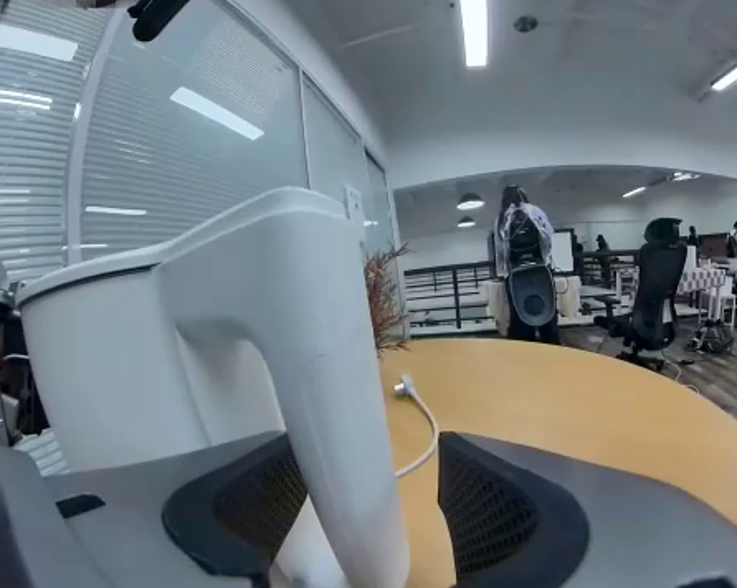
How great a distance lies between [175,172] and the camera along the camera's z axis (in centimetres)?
61.6

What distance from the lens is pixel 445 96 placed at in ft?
9.459

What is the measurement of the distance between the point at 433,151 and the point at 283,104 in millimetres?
2531

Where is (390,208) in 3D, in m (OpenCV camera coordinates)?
(0.291, -1.129, 3.211)

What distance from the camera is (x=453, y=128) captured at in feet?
9.678

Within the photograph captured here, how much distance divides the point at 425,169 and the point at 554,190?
3185 millimetres

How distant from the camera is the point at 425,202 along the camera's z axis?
4.736m

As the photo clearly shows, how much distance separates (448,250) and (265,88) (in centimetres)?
438.9

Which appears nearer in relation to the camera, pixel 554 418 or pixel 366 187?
pixel 554 418

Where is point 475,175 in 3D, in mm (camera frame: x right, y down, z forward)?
(1381, -1560, 2959)

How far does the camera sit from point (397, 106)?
312.1 cm

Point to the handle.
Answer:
(319,413)

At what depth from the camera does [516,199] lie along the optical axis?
183.4 cm

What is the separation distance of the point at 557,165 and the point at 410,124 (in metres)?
2.042

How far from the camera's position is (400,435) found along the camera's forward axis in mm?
318

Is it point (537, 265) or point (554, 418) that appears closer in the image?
point (554, 418)

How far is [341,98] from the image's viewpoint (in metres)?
1.854

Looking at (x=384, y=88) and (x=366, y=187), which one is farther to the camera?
(x=384, y=88)
